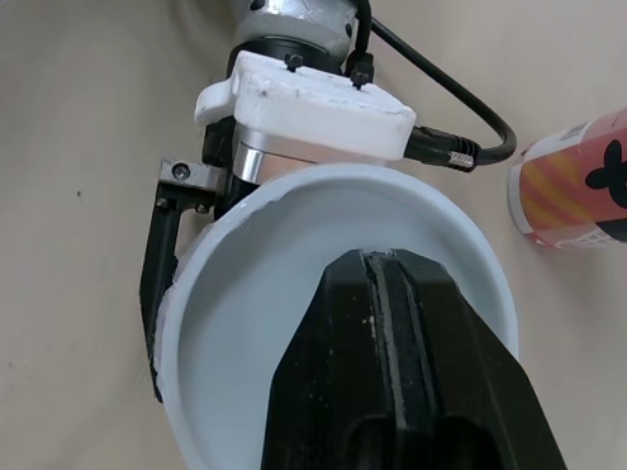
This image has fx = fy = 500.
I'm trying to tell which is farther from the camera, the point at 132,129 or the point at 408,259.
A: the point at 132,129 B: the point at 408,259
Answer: A
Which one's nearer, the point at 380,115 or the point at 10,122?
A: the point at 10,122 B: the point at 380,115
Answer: B
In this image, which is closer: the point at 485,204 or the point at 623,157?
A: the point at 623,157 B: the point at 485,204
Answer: A
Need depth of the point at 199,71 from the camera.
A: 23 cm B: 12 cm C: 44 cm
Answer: A
